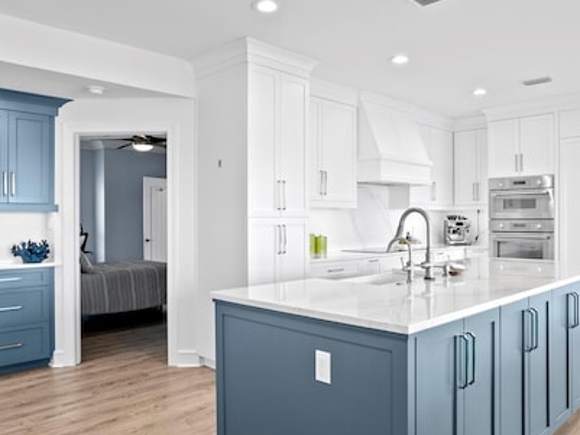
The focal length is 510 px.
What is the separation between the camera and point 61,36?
364 centimetres

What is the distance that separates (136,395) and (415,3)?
10.7 feet

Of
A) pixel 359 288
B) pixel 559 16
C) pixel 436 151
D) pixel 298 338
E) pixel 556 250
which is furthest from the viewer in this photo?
pixel 436 151

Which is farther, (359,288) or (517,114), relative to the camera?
(517,114)

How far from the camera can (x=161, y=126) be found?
445cm

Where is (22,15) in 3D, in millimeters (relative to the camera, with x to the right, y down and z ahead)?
(-1758, -1332, 3376)

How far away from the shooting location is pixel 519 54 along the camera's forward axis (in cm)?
417

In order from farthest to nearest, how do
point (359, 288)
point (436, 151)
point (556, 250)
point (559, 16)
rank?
point (436, 151) > point (556, 250) > point (559, 16) > point (359, 288)

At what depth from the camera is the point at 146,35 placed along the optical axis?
377 centimetres

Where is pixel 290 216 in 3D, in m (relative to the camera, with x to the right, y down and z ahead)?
(0.00, -0.01, 4.24)

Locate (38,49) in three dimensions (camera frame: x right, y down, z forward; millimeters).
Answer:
(-1733, -1157, 3537)

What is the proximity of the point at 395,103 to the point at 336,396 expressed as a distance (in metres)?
4.54

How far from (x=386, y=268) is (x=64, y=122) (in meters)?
3.40

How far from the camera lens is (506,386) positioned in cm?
224

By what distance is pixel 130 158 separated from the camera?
904cm

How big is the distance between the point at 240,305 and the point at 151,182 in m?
7.43

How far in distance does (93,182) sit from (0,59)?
18.4ft

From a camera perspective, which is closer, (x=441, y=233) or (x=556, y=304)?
(x=556, y=304)

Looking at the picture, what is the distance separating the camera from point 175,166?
4434 millimetres

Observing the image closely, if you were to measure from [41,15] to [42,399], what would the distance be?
2611 millimetres

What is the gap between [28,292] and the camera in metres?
4.19

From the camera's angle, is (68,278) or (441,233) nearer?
(68,278)

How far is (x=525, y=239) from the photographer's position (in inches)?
232
